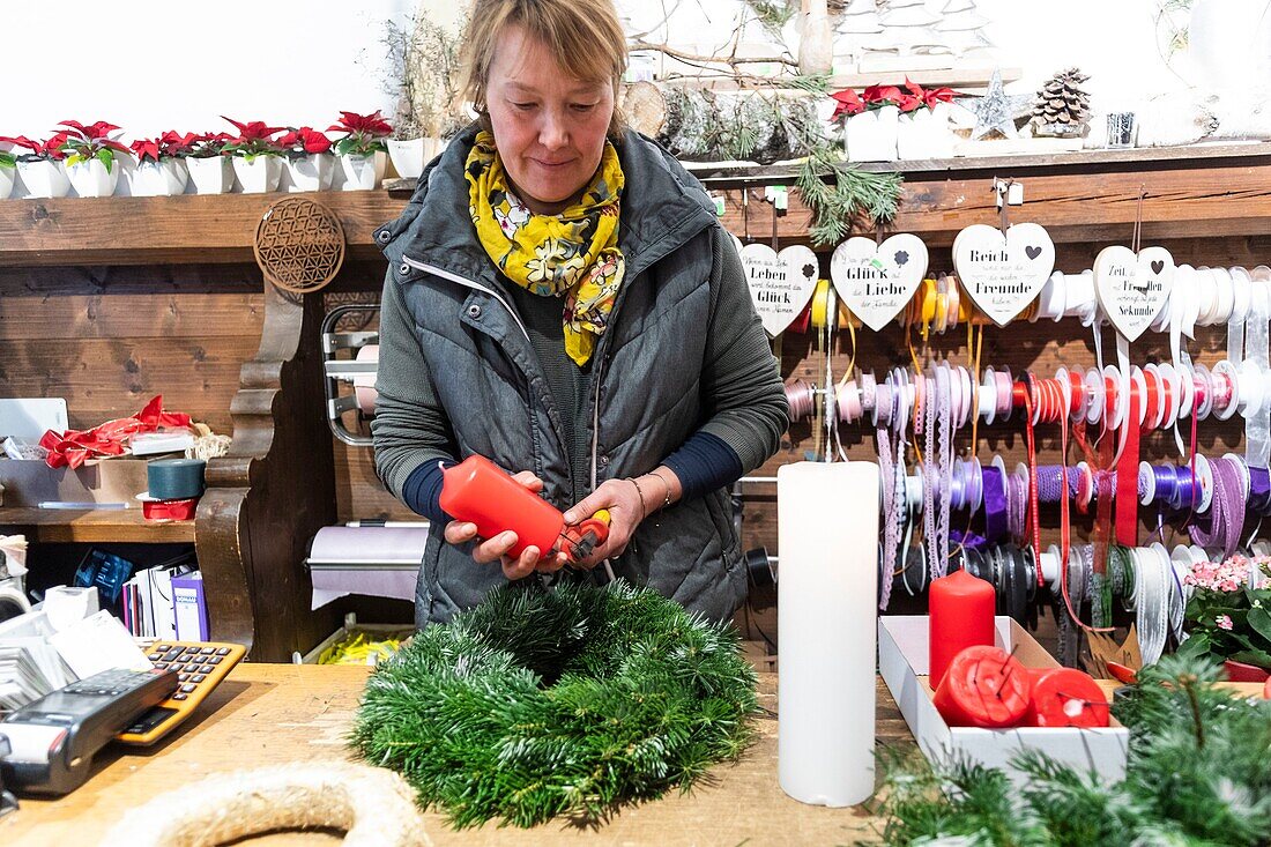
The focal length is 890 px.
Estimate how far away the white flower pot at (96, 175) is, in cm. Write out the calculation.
Opposite edges: (66, 172), (120, 172)
Real span ≈ 14.2 cm
Apparent span = 120 - 66 = 54 px
Distance = focal length * real span / apparent span = 890 * 14.2 / 54 = 234.0 cm
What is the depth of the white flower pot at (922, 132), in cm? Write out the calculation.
Opposite edges: (896, 137), (955, 137)
Real span ≈ 14.0 cm
Apparent span = 955 - 896 = 59 px
Distance = focal length * real span / apparent span = 890 * 14.0 / 59 = 211.2 cm
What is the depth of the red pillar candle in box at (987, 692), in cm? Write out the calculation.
Opposite edges: (934, 693), (1030, 693)
Real span ≈ 7.9 cm
Apparent span = 1030 - 934 = 96 px
Distance = focal length * real span / apparent span = 890 * 7.9 / 96 = 73.2 cm
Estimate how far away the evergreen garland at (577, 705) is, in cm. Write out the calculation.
Opposite edges: (354, 718), (757, 700)
Real span ≈ 36.9 cm
Apparent span = sqrt((757 - 354)^2 + (718 - 700)^2) = 403 px
Distance = focal length * real span / apparent span = 890 * 36.9 / 403 = 81.5 cm
